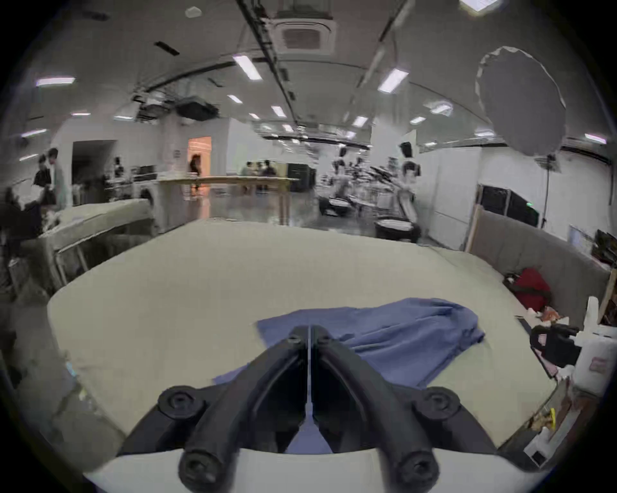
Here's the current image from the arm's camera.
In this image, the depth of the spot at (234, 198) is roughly 5678 millimetres.
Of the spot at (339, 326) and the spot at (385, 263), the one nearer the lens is the spot at (339, 326).
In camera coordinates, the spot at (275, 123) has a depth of 6899 millimetres.
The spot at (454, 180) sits 2296 millimetres from the camera.
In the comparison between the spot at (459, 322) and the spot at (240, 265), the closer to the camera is the spot at (459, 322).
